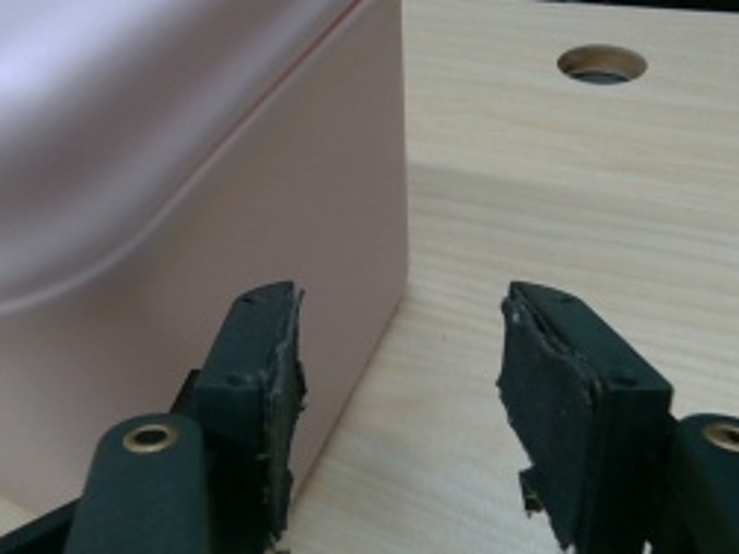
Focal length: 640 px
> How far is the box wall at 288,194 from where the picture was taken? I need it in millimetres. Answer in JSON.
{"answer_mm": 152}
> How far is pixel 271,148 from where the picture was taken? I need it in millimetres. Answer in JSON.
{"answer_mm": 132}
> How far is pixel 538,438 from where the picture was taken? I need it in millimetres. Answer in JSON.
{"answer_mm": 88}
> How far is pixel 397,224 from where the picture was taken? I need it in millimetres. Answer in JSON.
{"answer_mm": 229}
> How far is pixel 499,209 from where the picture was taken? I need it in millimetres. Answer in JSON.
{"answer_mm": 293}
